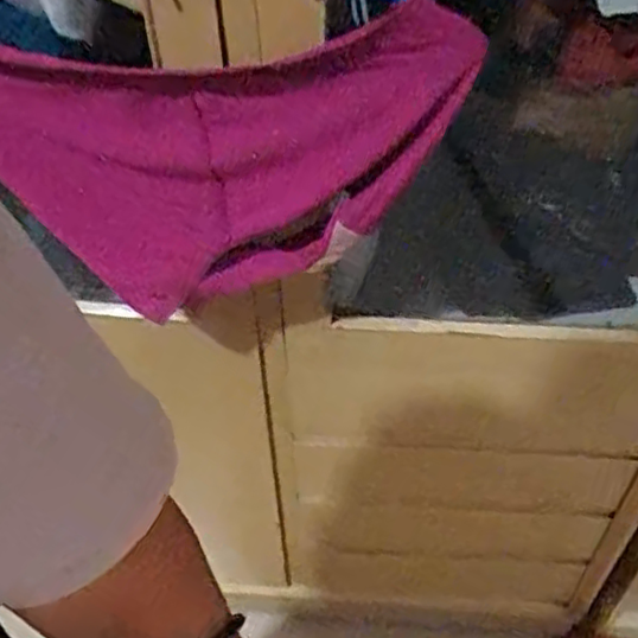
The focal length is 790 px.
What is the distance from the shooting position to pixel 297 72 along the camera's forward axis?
21.77 inches

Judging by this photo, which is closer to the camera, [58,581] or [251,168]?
[58,581]

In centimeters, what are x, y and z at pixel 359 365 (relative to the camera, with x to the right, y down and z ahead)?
(4.3, 4.9, 82.0)

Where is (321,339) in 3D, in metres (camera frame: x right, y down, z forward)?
(0.003, 0.021, 0.792)

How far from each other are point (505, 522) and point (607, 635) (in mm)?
378

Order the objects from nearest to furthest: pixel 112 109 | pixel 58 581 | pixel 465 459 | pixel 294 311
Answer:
1. pixel 58 581
2. pixel 112 109
3. pixel 294 311
4. pixel 465 459

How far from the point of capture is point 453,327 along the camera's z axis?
774 mm

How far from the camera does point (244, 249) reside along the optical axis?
0.640m

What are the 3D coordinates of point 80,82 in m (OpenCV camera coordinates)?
(-0.168, -0.167, 0.564)

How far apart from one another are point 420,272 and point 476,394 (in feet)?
0.564

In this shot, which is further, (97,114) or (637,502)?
(637,502)

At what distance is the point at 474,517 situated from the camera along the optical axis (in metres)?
1.032

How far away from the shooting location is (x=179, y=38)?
557 mm

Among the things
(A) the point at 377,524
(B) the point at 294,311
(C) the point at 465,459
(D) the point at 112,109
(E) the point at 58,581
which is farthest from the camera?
(A) the point at 377,524

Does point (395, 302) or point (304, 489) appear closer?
point (395, 302)

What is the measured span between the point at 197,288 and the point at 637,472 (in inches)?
23.39

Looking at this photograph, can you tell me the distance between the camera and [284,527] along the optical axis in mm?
1093

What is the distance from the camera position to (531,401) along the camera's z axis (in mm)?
856

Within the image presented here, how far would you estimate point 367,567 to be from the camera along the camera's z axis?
3.910 feet

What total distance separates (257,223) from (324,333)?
19.1cm

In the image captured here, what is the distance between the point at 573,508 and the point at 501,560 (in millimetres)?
157

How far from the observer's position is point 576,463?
928 millimetres

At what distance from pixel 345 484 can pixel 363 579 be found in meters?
0.277
